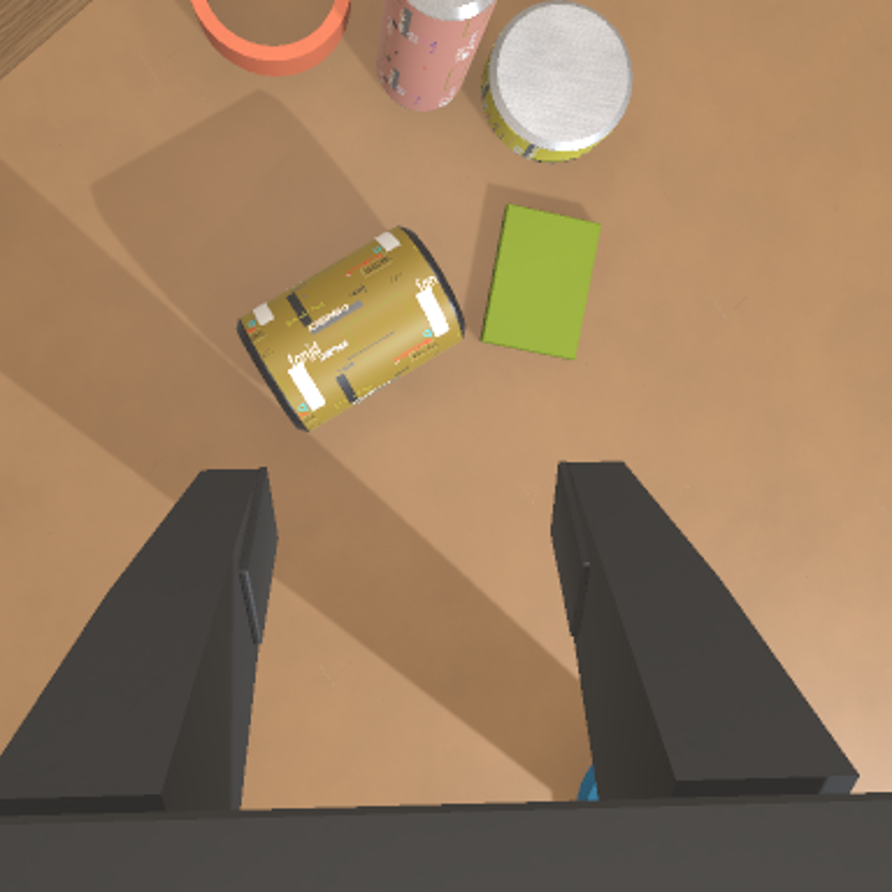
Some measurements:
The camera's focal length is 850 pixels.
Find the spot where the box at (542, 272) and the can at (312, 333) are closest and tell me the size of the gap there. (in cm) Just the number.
2.1
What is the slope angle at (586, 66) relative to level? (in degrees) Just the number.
0
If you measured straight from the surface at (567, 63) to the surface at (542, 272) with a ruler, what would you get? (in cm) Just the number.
11.8
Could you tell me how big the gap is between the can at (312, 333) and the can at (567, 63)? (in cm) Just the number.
8.6
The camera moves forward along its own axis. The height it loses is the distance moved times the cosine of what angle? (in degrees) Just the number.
8
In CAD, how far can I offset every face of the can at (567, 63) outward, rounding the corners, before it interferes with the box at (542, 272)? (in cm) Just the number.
3.0
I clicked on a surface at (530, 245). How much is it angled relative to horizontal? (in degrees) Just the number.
0
